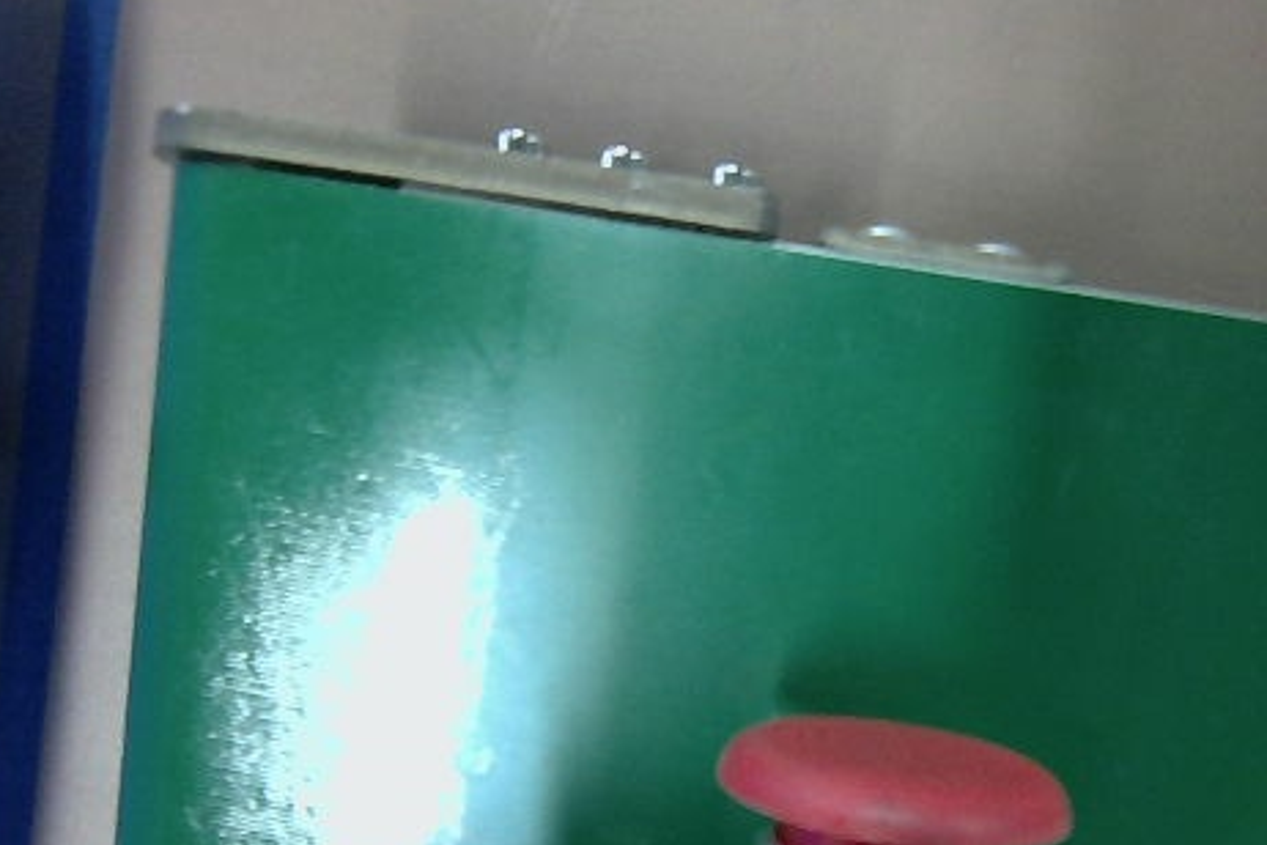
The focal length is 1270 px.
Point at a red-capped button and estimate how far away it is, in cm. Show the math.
Location: (895, 805)
Endpoints: (720, 773), (1066, 836)
Apparent size = sqrt((1066 - 720)^2 + (836 - 773)^2) = 352 px
Actual size ≈ 4.1 cm
Depth = focal length * actual size / apparent size = 1270 * 4.1 / 352 = 14.8 cm
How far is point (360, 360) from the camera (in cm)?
16.2
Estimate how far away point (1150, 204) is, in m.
0.232
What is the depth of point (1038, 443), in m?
0.164
